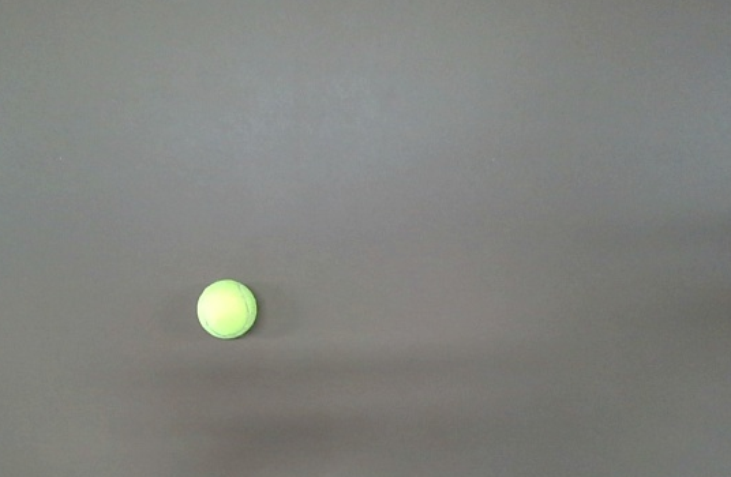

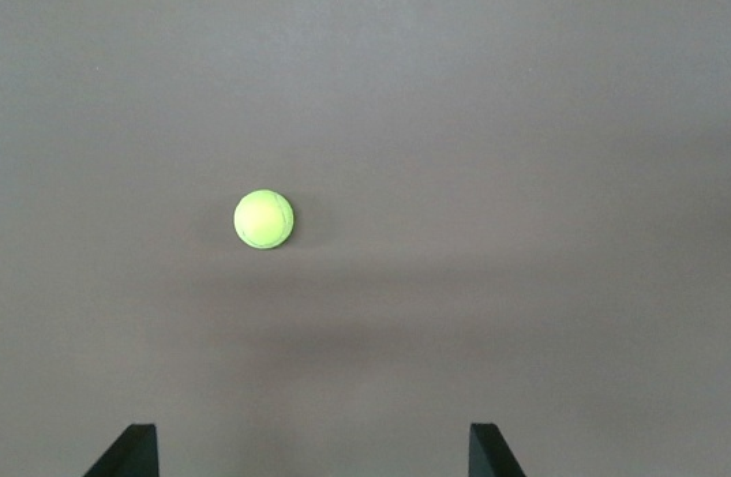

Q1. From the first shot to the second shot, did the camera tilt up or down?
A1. down

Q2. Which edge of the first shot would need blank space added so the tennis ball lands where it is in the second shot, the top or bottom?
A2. bottom

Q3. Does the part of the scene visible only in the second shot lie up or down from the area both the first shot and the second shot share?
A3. down

